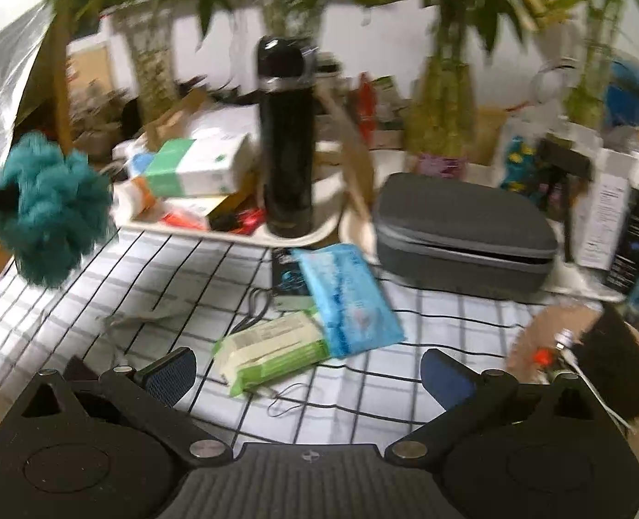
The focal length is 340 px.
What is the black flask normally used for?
It is used for holding and carrying drinks.
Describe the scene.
A cluttered table is covered with a white cloth with a dark grid pattern, and a black gripper is in the foreground. A green and white pack, a blue pack and a grey case sit on the cloth. Behind them are a black flask, boxes, assorted small items and glass vases with plant stems.
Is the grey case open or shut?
The grey case is shut.
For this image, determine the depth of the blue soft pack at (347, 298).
Depth: 32.7 centimetres.
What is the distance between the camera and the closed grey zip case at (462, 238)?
31.3 centimetres or so.
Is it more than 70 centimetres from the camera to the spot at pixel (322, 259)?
no
